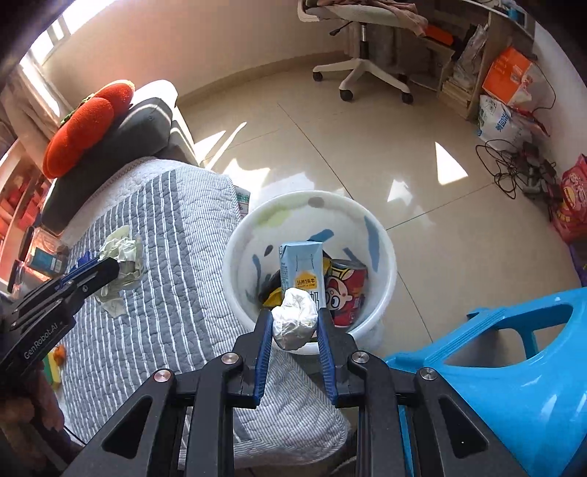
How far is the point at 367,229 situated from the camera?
26.2 cm

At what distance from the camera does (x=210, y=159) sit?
0.817 meters

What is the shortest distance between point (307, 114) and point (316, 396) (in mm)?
1006

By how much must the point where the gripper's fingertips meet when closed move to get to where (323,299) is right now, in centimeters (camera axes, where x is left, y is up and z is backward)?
(-3.5, -1.5, -14.6)

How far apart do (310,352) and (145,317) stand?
0.828 feet

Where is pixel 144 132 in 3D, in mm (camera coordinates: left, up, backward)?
(381, 318, -414)

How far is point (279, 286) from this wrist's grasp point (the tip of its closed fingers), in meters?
0.185

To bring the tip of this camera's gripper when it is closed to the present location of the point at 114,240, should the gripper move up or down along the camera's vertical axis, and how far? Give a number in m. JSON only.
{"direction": "up", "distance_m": 0.052}

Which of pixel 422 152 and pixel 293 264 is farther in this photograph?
pixel 422 152

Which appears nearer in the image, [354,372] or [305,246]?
[354,372]

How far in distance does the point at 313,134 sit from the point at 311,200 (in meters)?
0.651

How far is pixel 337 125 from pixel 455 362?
90.4cm

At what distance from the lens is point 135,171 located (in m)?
0.426

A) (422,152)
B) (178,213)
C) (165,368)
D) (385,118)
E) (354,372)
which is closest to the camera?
(354,372)

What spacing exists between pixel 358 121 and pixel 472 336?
861mm

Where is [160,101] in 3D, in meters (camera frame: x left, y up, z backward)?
(0.429, 0.502, -0.500)

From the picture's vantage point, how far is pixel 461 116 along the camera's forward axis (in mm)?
766

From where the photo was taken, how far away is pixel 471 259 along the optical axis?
501 millimetres

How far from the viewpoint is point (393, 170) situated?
0.658 m

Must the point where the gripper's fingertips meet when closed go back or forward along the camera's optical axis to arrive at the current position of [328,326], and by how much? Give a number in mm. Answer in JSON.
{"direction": "back", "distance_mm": 27}

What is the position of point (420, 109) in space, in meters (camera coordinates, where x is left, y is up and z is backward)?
(-0.622, 0.732, -0.803)

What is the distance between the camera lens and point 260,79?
1.119 meters

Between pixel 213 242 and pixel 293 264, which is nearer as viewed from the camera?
pixel 293 264

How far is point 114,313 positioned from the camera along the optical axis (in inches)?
6.30

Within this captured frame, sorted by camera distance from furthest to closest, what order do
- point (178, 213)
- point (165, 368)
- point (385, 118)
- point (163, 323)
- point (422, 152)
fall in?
point (385, 118) > point (422, 152) > point (178, 213) > point (163, 323) > point (165, 368)

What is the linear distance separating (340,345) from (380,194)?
63.0cm

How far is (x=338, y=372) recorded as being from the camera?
72 mm
